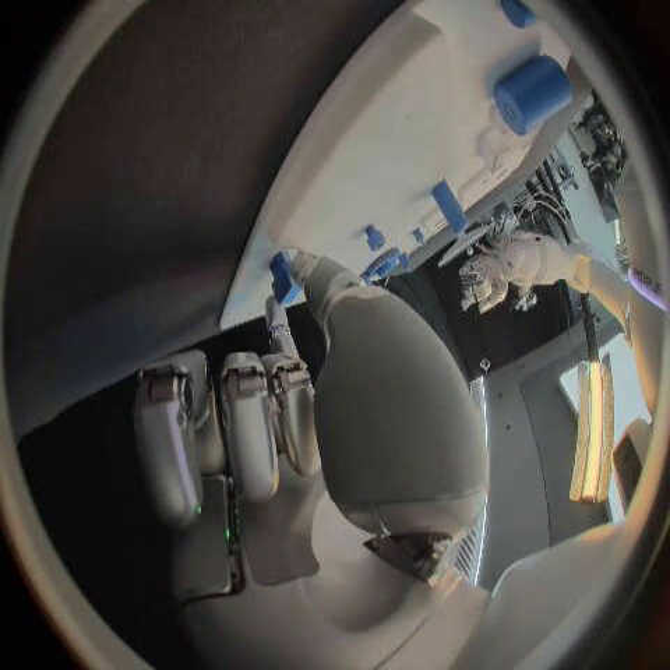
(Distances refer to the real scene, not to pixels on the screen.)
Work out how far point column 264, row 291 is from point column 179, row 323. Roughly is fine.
8 cm
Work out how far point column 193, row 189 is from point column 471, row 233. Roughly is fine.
181 cm
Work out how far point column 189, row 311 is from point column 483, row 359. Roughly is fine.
308 cm
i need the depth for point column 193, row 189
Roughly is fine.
5 cm
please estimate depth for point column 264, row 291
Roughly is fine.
16 cm
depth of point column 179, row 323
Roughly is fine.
12 cm
